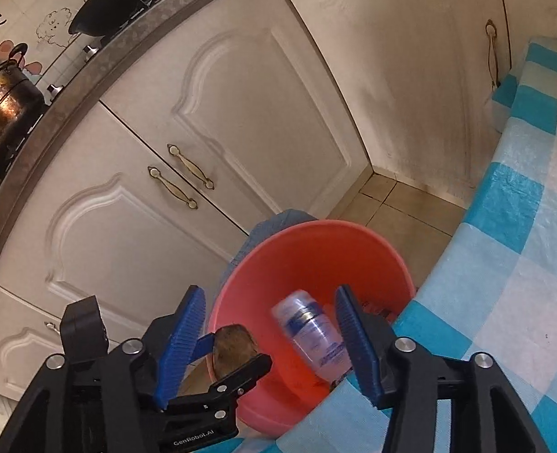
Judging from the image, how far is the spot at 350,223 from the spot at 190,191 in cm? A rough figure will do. 35
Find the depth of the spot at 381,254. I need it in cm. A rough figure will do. 26
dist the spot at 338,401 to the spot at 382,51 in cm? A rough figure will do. 54
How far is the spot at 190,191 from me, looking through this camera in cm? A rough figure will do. 52
